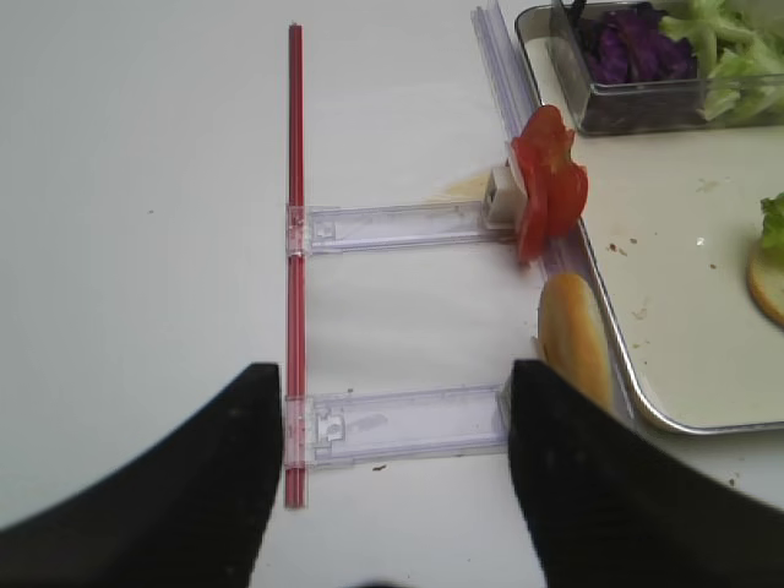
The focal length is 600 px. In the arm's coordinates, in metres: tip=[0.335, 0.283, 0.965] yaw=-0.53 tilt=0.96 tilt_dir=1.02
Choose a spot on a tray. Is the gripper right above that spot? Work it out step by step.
Tray: pixel (670, 219)
Going straight down, the gripper lands at: (382, 556)
Gap right in the picture ≈ 0.190 m
Gap up in the picture ≈ 0.198 m
Picture right, in the arm's axes = (cos(yaw), sin(yaw)) = (cos(-0.53), sin(-0.53)) = (0.863, -0.506)
Picture up, in the arm's axes = (-sin(yaw), cos(yaw)) = (0.506, 0.863)
Move = gap right × picture right + gap up × picture up = 0.190 × (0.863, -0.506) + 0.198 × (0.506, 0.863) = (0.264, 0.075) m
Target = tip + move = (0.335, 0.283) + (0.264, 0.075) = (0.599, 0.358) m
Distance to move = √(0.264² + 0.075²) = 0.274 m
Lined up (within 0.02 m)? 0.274 ≥ 0.02, so no
